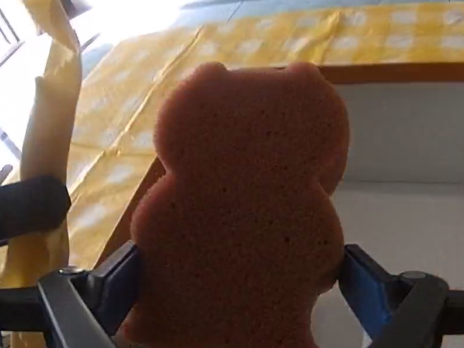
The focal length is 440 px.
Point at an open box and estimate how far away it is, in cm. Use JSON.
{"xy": [427, 152], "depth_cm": 28.3}
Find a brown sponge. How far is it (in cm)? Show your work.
Position in the image: (239, 204)
Opposite edges: (136, 209), (342, 232)
Apparent size = √((342 − 136)² + (232 − 209)²) = 207 px
Physical size ≈ 6.1 cm
Depth = focal length × physical size / apparent size = 440 × 6.1 / 207 = 13.0 cm
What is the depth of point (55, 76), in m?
0.141
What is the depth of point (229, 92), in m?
0.145
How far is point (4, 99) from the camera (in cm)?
205.1
